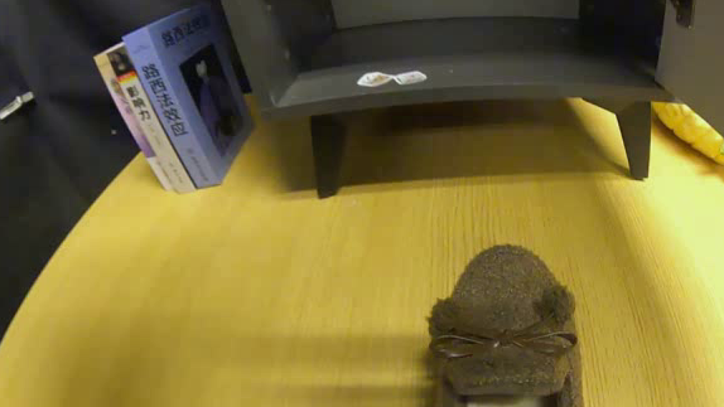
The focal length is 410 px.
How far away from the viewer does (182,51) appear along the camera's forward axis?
1.429 ft

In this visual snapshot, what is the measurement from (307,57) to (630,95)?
0.323m

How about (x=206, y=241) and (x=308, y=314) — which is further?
(x=206, y=241)

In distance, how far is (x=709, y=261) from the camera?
0.260 metres

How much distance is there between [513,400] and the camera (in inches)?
6.79

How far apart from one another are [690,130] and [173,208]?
2.052 ft

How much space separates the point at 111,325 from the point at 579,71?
0.510 m

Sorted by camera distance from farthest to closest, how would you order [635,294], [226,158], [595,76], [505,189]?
[226,158] > [505,189] > [595,76] > [635,294]

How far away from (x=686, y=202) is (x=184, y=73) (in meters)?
0.572

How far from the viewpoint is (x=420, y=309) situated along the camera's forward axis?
289 mm

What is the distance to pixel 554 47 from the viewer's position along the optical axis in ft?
1.245

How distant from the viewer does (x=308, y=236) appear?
382 millimetres

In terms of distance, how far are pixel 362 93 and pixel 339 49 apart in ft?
0.548

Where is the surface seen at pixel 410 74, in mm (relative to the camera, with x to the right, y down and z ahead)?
(39, -132, 350)

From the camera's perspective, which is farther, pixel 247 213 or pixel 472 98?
pixel 247 213

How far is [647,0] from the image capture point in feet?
0.918

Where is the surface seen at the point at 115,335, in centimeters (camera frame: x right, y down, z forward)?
(-23.9, 12.9, 32.3)

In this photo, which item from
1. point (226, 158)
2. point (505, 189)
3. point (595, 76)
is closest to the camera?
point (595, 76)

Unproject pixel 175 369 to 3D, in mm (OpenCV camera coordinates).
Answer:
(-155, 144, 283)

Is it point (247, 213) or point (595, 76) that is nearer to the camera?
point (595, 76)

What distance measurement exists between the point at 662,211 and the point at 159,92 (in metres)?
0.545

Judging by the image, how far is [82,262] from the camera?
43.0 centimetres

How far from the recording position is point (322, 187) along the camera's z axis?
419 mm
